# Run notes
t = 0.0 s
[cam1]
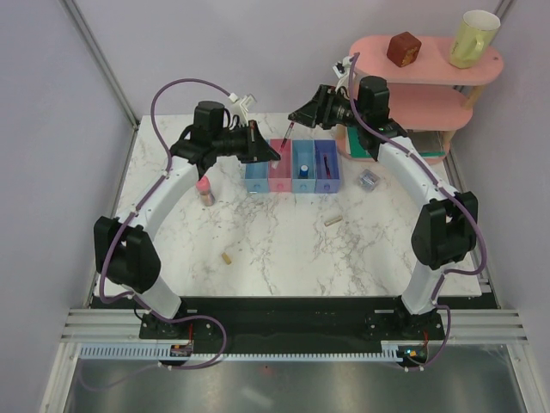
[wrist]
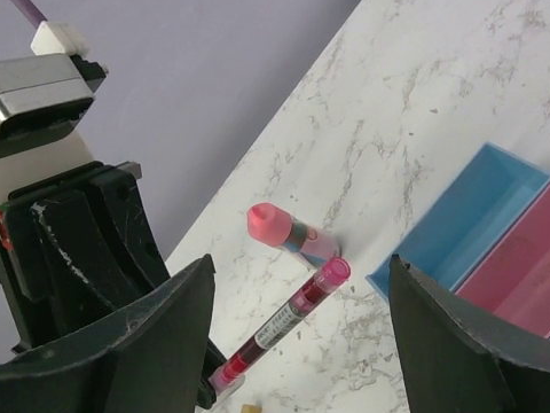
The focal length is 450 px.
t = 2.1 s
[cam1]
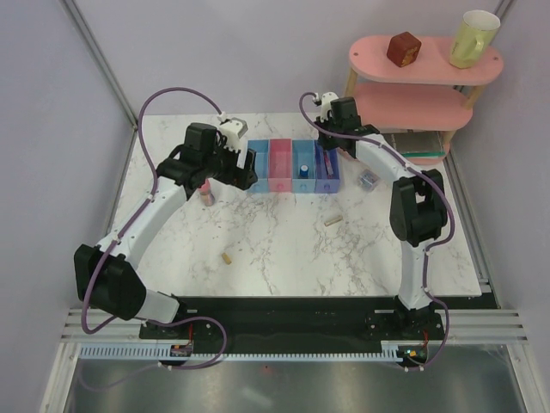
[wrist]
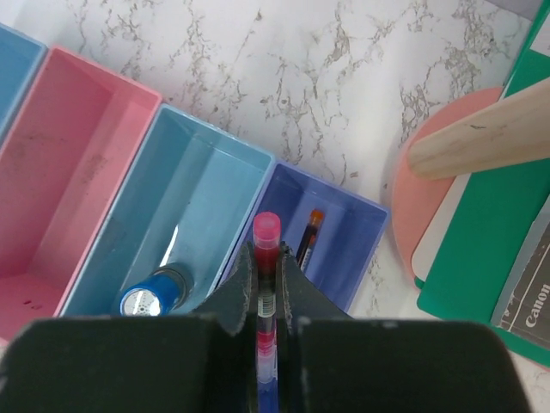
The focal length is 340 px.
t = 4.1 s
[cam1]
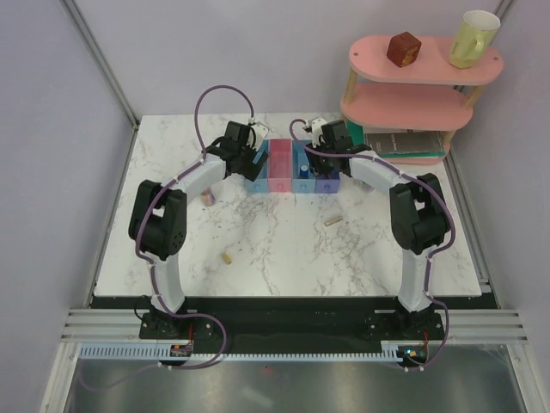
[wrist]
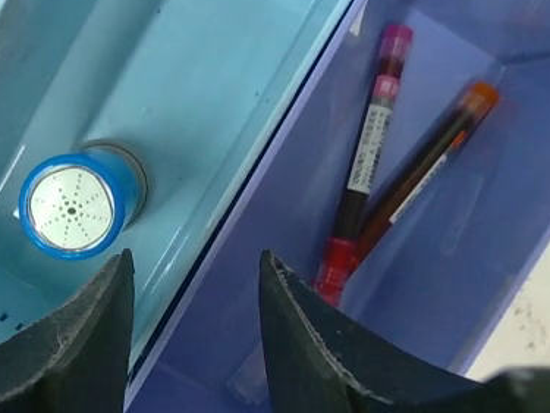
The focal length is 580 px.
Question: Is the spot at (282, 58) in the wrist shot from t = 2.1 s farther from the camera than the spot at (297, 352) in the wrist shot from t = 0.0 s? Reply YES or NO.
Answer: NO.

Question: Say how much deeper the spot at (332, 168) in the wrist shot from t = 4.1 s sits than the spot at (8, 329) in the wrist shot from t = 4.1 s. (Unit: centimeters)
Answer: 4.6 centimeters.

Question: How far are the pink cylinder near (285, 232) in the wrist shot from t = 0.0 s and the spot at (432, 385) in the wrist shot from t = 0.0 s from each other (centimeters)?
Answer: 38.6 centimeters.

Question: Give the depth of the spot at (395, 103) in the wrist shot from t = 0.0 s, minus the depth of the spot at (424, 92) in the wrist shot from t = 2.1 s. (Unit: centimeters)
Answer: 31.8 centimeters.

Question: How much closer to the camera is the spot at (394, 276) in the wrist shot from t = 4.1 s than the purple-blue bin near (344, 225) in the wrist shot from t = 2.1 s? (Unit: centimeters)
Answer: 4.8 centimeters.

